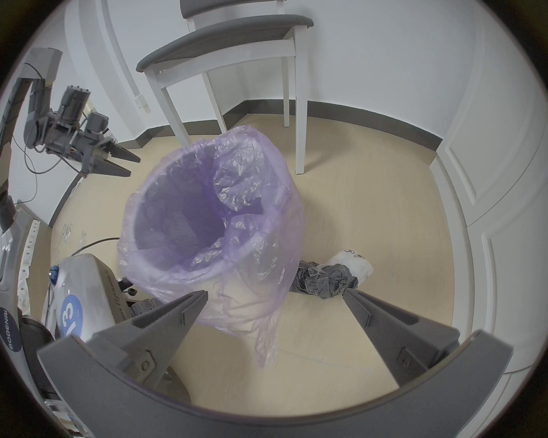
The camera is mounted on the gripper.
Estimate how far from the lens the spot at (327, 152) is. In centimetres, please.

54.5 centimetres.

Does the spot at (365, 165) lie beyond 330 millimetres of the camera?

Yep.

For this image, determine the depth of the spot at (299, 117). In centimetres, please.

32.6 centimetres.

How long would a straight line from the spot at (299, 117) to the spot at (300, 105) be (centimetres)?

3.1 centimetres.

